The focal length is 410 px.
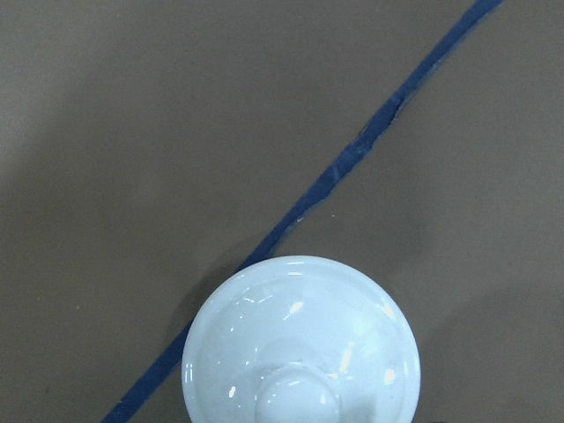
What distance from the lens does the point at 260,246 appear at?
0.641 feet

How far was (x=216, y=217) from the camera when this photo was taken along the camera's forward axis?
196 mm

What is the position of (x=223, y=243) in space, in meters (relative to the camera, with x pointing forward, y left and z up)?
(0.196, 0.028, -0.015)

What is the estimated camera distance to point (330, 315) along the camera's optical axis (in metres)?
0.168

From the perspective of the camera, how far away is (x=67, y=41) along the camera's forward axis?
198 millimetres

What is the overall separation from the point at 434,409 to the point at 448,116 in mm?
138

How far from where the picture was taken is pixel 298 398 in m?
0.147

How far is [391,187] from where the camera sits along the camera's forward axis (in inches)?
7.54

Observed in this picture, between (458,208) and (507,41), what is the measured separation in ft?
0.260

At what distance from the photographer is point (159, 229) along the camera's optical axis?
19.8cm

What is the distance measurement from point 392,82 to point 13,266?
0.672 ft

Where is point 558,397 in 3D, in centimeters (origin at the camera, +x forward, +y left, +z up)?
(19.0, -12.9, -8.6)

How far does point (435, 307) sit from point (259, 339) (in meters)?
0.085

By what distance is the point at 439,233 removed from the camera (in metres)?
0.191

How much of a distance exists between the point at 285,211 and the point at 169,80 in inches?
3.30

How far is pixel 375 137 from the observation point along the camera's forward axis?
0.626 feet

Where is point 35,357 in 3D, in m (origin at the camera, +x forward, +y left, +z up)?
(0.203, 0.123, -0.072)

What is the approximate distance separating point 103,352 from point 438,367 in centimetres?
16.2
